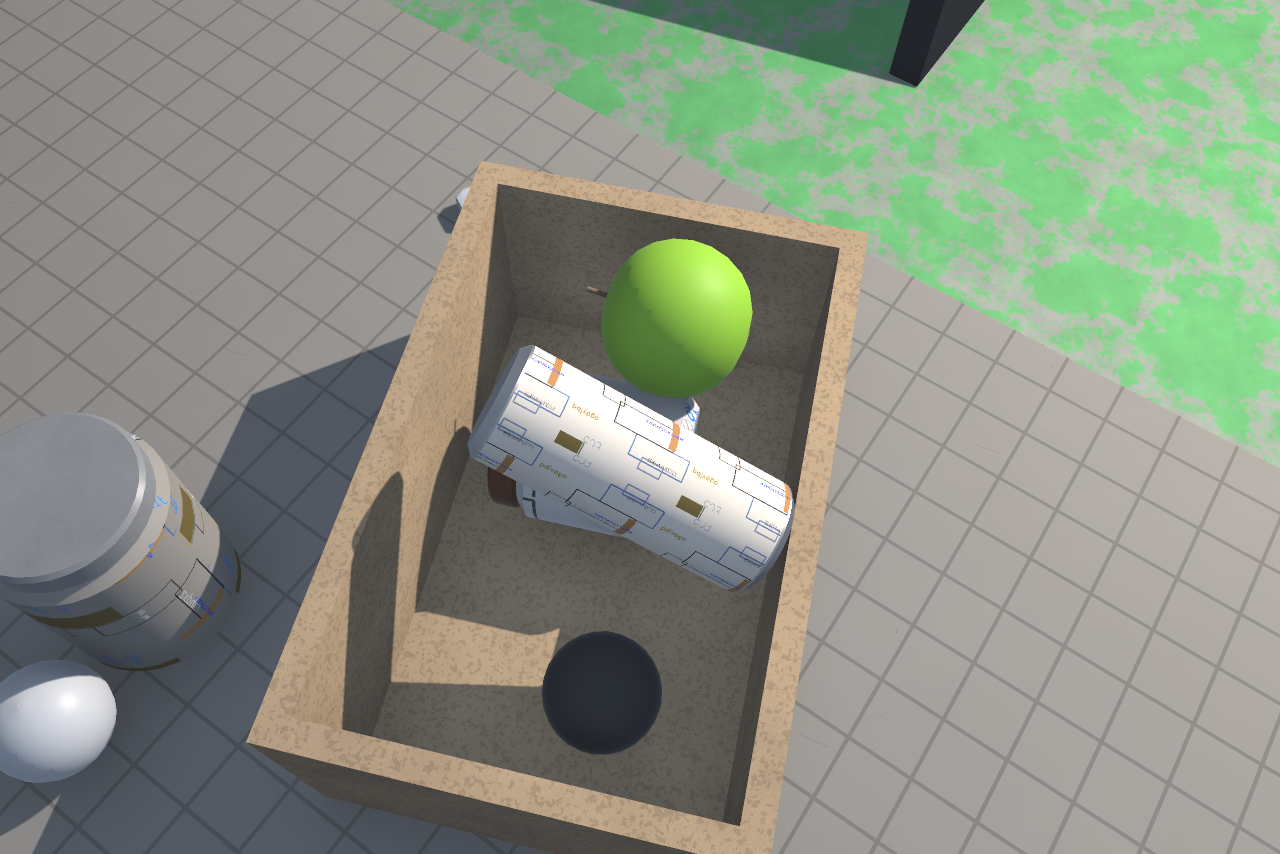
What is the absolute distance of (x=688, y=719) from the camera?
516 millimetres

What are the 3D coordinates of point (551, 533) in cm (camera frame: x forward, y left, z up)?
(56.2, 4.8, -5.8)

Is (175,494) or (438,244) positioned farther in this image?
(438,244)

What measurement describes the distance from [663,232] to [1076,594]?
290 millimetres

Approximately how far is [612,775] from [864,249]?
0.284 metres

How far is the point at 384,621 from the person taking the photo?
491 mm

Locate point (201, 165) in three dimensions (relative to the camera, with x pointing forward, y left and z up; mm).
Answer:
(688, 290, 173)

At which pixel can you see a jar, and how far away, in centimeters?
[109,544], 42.8 centimeters

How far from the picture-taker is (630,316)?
1.571 ft

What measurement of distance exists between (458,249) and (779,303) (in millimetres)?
173

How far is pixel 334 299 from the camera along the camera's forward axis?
25.11 inches

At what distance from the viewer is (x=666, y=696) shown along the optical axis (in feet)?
1.709

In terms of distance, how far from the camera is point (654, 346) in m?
0.477

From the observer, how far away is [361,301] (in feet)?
2.091

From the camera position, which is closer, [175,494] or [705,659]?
[175,494]

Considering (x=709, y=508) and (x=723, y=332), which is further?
(x=723, y=332)

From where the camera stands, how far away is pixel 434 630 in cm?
53.5

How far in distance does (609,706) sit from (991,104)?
4.780 ft
